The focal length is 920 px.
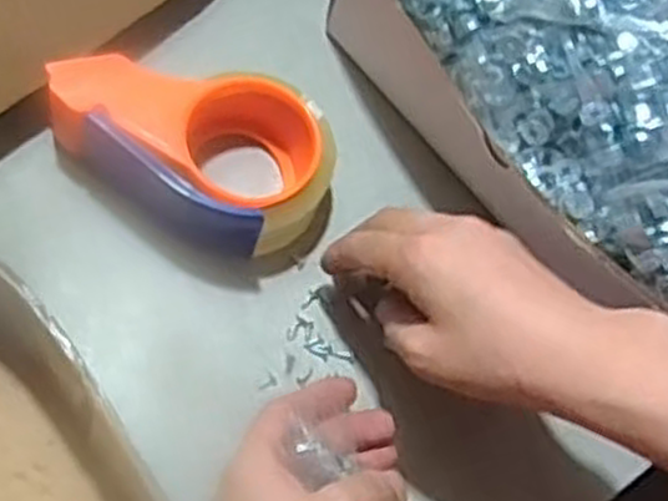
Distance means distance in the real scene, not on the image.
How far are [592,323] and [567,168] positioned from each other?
0.100 meters

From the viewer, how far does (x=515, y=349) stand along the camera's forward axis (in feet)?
1.351

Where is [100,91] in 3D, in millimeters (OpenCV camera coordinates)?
(-129, -87, 492)

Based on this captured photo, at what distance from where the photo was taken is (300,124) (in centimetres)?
52.5

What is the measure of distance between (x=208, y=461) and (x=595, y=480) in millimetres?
202

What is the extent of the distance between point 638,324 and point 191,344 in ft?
0.744

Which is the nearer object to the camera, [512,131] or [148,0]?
[512,131]

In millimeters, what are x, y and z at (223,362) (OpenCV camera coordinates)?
(-61, 60, 508)

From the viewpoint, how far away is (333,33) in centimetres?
59.5

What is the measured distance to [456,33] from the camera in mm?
497

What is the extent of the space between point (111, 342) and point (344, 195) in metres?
0.167

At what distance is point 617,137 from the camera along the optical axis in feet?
1.521

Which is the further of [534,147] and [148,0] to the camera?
[148,0]

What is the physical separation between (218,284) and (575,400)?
0.669ft

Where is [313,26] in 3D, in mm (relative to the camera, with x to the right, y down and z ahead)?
(-13, -147, 598)

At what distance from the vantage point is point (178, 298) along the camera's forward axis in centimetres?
51.8

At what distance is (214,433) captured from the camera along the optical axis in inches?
19.27

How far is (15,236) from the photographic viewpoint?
509 mm

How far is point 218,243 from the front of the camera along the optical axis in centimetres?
52.4

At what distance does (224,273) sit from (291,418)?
111 millimetres
